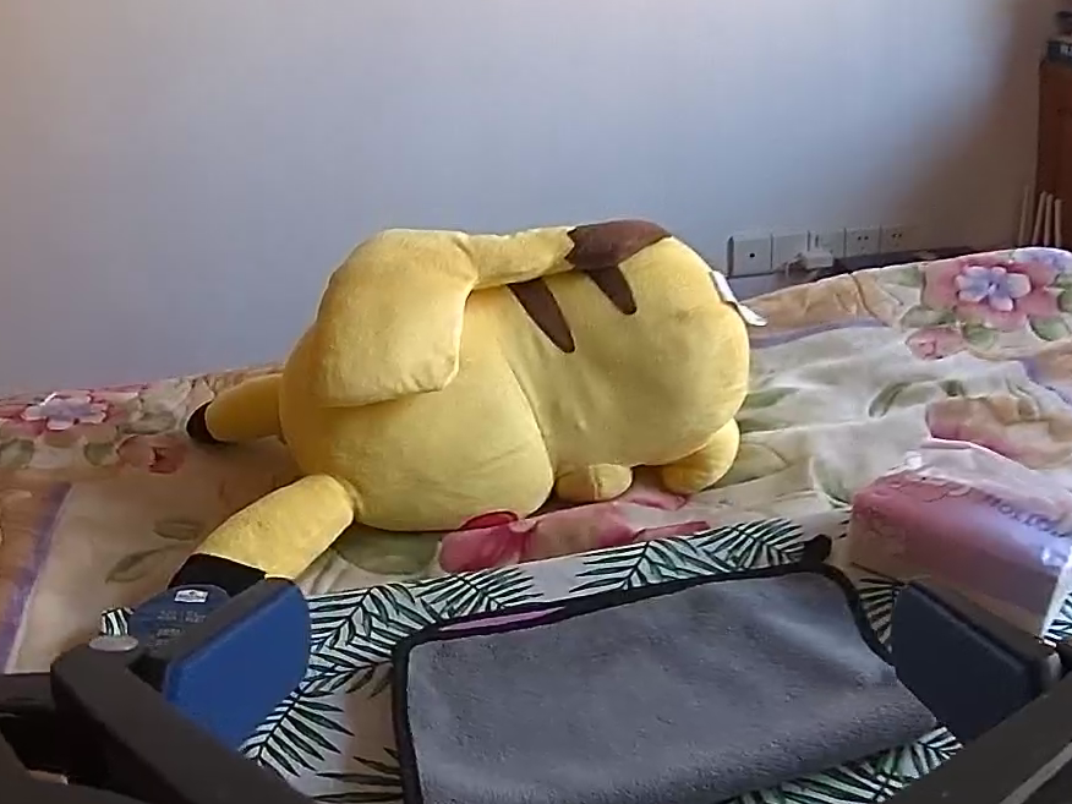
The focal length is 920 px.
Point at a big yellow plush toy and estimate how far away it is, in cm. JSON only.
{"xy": [465, 375], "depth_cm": 67.9}
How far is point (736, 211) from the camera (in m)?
1.796
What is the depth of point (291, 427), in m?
0.681
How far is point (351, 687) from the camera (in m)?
0.521
